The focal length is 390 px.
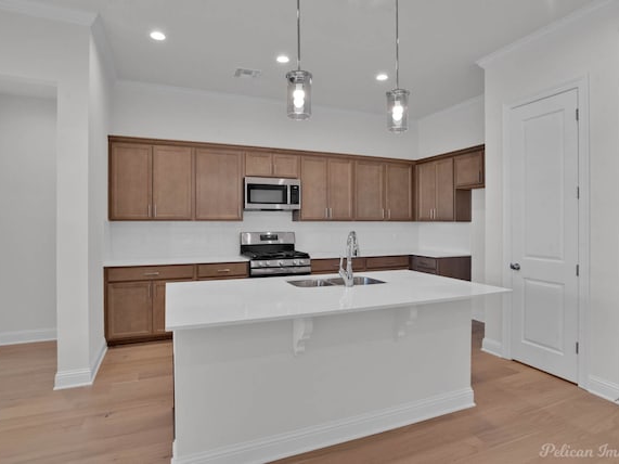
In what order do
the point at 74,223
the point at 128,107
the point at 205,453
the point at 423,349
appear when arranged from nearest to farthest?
the point at 205,453
the point at 423,349
the point at 74,223
the point at 128,107

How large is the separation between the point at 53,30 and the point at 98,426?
9.32 feet

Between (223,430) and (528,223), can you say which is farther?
(528,223)

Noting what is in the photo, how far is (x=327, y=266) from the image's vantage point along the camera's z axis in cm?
493

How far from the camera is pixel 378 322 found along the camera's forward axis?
2.44 m

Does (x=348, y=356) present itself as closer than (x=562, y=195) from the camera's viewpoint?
Yes

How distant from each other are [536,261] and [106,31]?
406 cm

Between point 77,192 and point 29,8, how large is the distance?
1356mm

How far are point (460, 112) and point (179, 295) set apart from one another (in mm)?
4459

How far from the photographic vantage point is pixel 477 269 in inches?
193

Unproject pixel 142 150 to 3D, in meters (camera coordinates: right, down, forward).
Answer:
(-1.85, -0.91, 4.39)

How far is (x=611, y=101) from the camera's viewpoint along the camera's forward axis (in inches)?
108

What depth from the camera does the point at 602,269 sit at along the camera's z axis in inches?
111

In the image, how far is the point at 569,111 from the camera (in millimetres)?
3018

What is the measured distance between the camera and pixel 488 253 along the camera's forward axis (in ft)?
12.3

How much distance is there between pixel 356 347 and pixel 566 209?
2.03m

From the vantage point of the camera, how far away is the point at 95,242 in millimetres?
3416

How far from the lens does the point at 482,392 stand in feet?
9.51

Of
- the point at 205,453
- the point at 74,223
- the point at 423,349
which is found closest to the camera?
the point at 205,453

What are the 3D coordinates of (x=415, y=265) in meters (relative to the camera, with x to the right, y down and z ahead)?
(1.45, 0.45, 5.35)

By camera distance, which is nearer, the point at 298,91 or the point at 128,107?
the point at 298,91

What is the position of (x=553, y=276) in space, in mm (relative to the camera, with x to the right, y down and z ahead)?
(1962, 362, 3153)

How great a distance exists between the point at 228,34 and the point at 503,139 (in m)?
2.60
